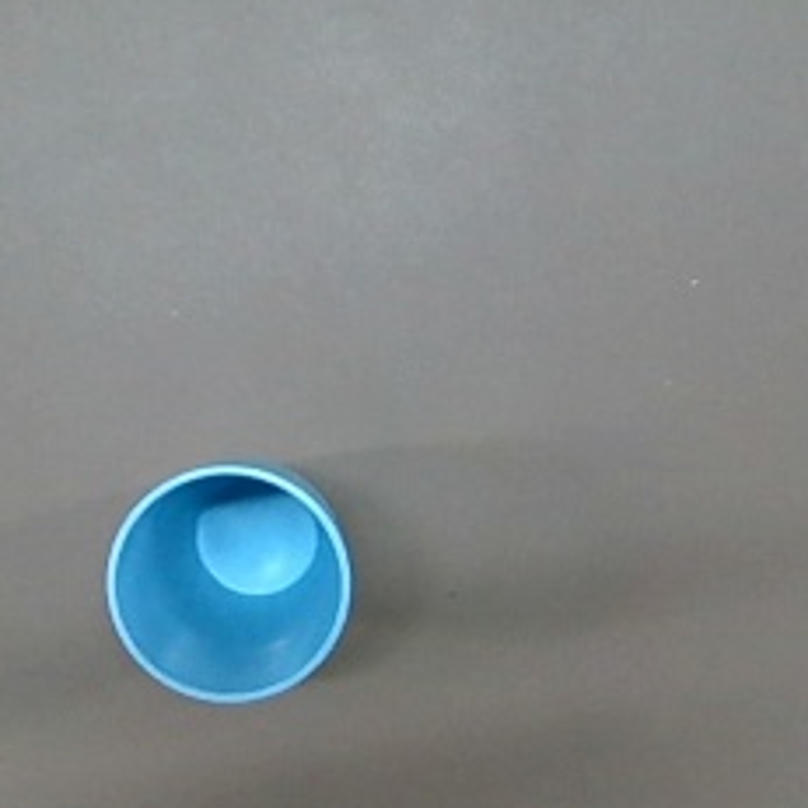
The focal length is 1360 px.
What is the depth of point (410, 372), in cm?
53.8
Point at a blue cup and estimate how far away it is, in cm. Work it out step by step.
Pixel: (229, 568)
Edges: (110, 584), (351, 584)
Span in pixels = 351 - 110 = 241 px
True span ~ 9.0 cm
Distance from the camera = focal length * true span / span in pixels = 1360 * 9.0 / 241 = 50.8 cm
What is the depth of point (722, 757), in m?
0.568
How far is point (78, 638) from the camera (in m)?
0.559
